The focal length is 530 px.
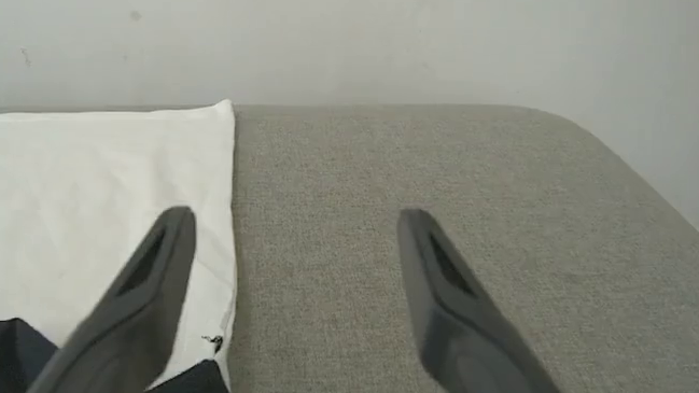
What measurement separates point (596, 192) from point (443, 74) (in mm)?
257

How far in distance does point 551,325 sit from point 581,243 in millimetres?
84

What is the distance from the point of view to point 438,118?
479 millimetres

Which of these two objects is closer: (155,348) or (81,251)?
(155,348)

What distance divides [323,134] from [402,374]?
221 mm

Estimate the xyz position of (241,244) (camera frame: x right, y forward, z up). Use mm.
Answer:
(-62, 300, -27)

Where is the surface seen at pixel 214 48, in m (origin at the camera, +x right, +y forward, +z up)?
(-0.147, 0.553, 0.160)

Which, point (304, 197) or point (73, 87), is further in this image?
point (73, 87)

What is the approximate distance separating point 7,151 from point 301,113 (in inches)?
8.95

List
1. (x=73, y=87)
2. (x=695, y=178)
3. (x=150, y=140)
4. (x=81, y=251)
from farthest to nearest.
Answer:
(x=695, y=178) > (x=73, y=87) > (x=150, y=140) > (x=81, y=251)

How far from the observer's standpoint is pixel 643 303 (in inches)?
12.48

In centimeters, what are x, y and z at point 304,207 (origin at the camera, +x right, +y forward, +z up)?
(-3.0, 33.6, -0.6)

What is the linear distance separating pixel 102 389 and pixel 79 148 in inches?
13.56

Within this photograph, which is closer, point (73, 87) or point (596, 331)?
point (596, 331)

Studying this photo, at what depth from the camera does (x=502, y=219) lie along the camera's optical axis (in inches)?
14.03

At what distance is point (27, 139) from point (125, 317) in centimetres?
36.3

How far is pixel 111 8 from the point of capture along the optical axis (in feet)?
1.666

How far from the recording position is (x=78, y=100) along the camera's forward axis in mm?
567

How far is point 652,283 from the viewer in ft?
1.095

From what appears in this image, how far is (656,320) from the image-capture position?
307mm

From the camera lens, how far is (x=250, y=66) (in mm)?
573

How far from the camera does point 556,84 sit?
2.123ft

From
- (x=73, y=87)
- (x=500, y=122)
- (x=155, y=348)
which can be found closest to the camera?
(x=155, y=348)
